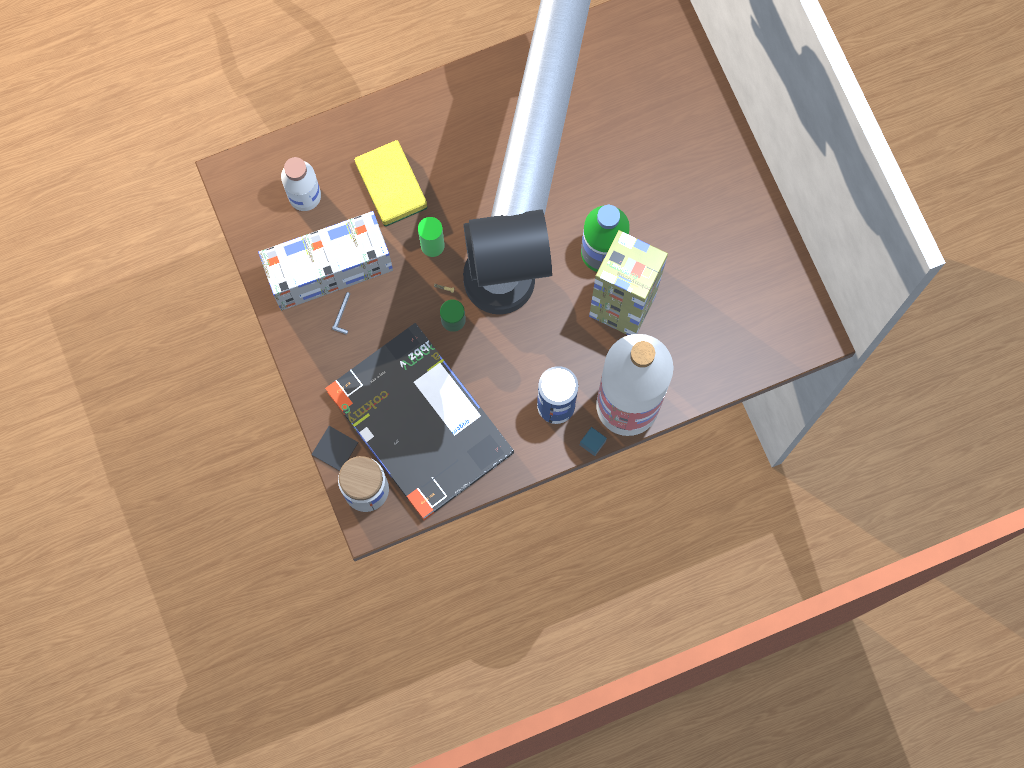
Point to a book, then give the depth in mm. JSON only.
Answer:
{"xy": [419, 421], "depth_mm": 2521}

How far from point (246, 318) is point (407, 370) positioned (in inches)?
40.61

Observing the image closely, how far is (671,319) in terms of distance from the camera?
258.1cm

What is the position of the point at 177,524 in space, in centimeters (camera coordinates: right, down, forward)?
(-62.5, 26.2, 341.0)

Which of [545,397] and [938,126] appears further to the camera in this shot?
[938,126]

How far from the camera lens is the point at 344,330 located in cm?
257.2

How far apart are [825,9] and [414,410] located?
5.103 feet

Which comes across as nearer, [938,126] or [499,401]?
[499,401]

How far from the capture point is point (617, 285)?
2374mm

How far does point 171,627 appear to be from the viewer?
3.368 metres

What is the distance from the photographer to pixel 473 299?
8.392 ft

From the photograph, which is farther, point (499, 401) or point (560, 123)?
point (499, 401)

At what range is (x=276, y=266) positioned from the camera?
2509 millimetres

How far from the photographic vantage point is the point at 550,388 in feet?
7.946

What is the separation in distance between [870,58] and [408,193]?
1.381m

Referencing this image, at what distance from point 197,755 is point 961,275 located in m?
1.698

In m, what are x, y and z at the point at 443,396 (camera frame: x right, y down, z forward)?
(-0.095, 0.017, 2.529)

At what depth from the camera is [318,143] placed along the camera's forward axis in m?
2.639

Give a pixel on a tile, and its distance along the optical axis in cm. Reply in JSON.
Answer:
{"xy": [334, 448], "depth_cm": 253.7}
